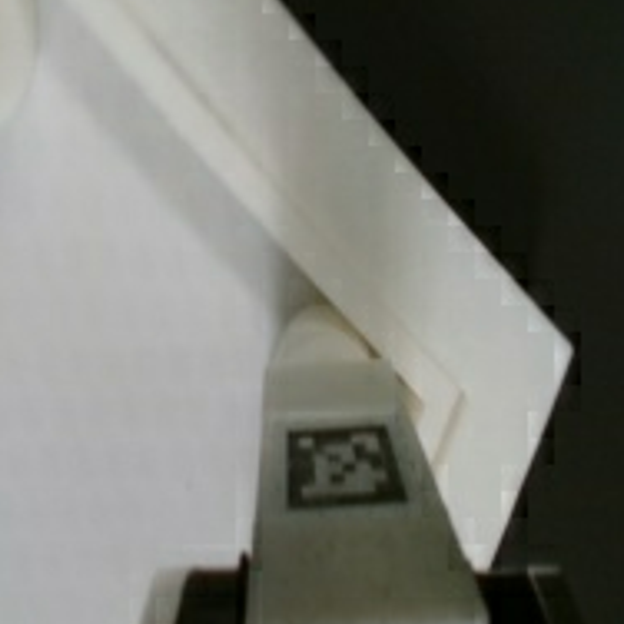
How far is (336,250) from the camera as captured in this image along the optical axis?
5.09 inches

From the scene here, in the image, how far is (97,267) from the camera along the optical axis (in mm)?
155

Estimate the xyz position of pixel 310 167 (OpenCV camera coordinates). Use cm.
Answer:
(0.0, -2.0, 12.7)

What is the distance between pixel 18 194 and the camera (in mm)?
153

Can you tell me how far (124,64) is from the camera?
0.13 meters

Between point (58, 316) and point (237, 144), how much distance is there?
0.226 feet

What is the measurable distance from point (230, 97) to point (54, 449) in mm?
86

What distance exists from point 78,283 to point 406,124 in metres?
0.10

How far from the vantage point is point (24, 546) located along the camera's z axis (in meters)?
0.16

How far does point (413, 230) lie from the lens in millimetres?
129

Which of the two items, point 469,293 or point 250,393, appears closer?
point 469,293

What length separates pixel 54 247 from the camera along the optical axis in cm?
15.5

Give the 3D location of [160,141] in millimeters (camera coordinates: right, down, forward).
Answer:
(-43, -28, 151)

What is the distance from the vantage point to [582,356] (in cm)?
16.2

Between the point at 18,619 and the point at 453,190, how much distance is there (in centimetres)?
15.4

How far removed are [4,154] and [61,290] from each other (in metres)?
0.03

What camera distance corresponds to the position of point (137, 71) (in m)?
0.13

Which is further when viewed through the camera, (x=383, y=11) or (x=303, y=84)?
(x=383, y=11)

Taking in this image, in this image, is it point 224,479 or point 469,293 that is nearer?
point 469,293

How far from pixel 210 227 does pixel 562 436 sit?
0.12 meters

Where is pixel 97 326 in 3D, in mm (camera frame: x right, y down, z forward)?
(-64, 3, 157)
